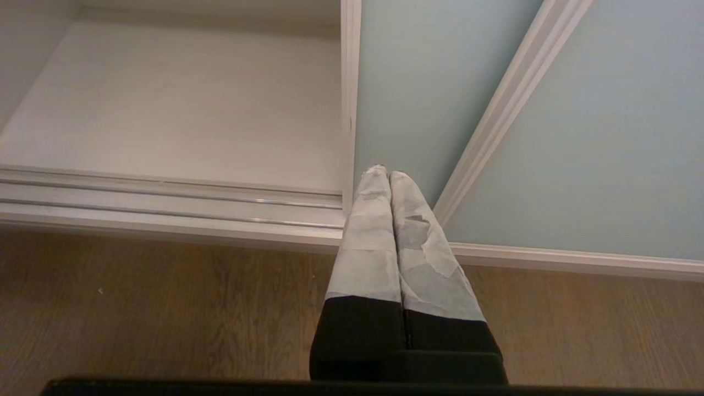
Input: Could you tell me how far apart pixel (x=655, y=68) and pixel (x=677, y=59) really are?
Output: Around 1.4 cm.
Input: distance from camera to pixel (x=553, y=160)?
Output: Around 41.7 cm.
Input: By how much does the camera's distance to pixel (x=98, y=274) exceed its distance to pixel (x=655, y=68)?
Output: Around 37.0 cm.
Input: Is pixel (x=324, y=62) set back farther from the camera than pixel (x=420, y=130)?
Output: Yes.
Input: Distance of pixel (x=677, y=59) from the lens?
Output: Around 28.6 cm.
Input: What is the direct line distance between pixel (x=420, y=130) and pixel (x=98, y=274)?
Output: Around 65.0 cm.
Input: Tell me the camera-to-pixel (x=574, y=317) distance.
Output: Around 67.6 cm.
